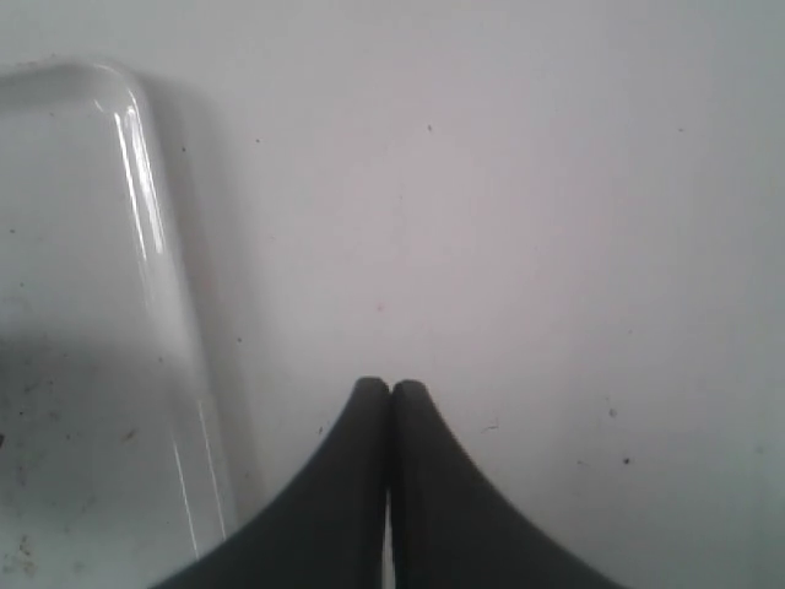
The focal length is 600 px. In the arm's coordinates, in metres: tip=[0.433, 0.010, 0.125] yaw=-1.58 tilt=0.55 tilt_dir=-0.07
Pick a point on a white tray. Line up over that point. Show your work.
White tray: pixel (115, 493)
Spot straight below the gripper: (372, 405)
Error right in the picture ~ -0.094 m
Error up in the picture ~ -0.032 m
Picture right, in the arm's axes = (cos(yaw), sin(yaw)) = (cos(-1.58), sin(-1.58)) = (-0.009, -1.000)
Picture up, in the arm's axes = (-sin(yaw), cos(yaw)) = (1.000, -0.009)
Move = error right * picture right + error up * picture up = -0.094 * (-0.009, -1.000) + (-0.032) * (1.000, -0.009) = (-0.031, 0.094) m
Goal = tip + move = (0.433, 0.010) + (-0.031, 0.094) = (0.402, 0.104) m
Length of the move = sqrt((-0.031)**2 + 0.094**2) = 0.099 m
Lined up before moving (within 0.02 m)? 0.099 >= 0.02, so no
